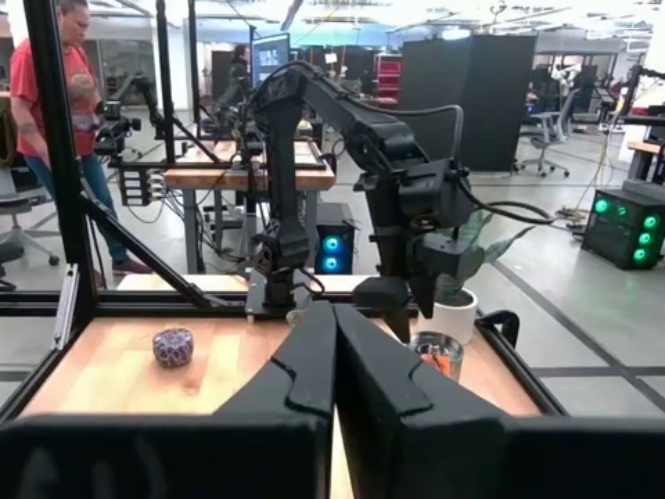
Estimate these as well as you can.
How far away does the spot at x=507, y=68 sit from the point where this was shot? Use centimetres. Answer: 514.8 cm.
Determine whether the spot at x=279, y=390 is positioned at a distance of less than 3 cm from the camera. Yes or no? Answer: No.
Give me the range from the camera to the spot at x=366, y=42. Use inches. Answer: 200.8 in.
